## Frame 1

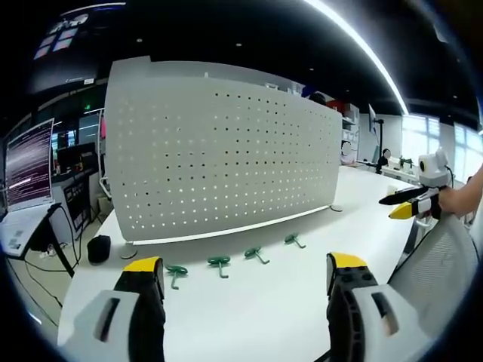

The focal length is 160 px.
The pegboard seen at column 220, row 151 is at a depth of 0.339 meters.
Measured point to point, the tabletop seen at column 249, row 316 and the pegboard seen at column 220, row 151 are 0.316 meters apart.
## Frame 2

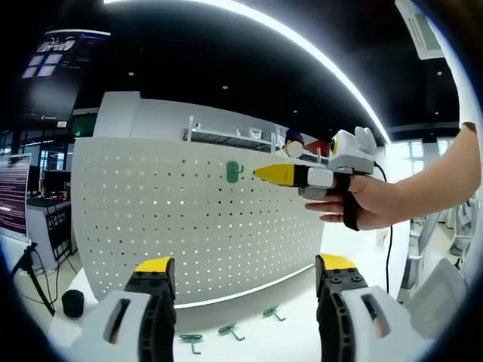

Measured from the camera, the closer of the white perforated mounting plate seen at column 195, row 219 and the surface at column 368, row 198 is the surface at column 368, row 198.
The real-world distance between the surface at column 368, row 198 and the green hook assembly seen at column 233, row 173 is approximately 0.256 meters.
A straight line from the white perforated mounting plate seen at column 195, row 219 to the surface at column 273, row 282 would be 0.309 meters long.
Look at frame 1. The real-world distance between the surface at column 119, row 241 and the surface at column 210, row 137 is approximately 0.354 meters.
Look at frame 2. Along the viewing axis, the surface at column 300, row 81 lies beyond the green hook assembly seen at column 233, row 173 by 1.831 meters.
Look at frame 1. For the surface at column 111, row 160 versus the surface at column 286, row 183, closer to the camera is the surface at column 111, row 160.
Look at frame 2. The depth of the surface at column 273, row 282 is 0.405 meters.
